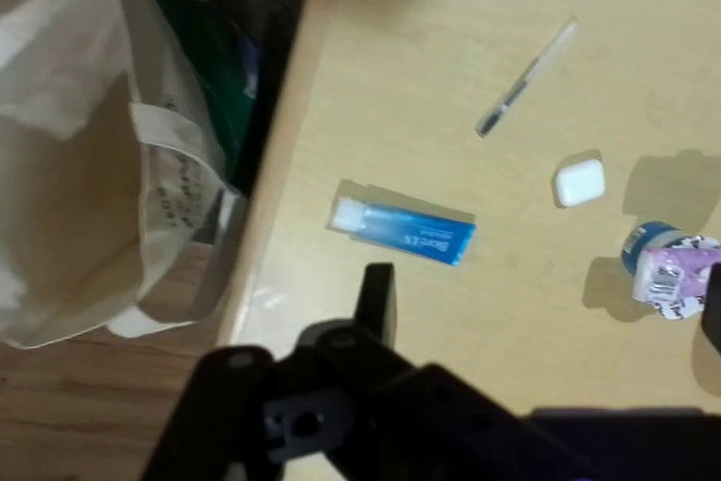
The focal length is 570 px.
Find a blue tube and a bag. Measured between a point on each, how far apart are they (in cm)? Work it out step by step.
Blue tube: at (416, 233), depth ~ 58.7 cm
Bag: at (85, 156), depth ~ 69.9 cm
Gap in the image plane ~ 41.8 cm
Depth gap = 69.9 - 58.7 = 11.2 cm
Distance = sqrt(gap in the image plane**2 + depth gap**2) = sqrt(41.8**2 + 11.2**2) = 43.3 cm
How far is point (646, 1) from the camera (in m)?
0.572
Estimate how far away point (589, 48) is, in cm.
57.7
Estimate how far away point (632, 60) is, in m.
0.592
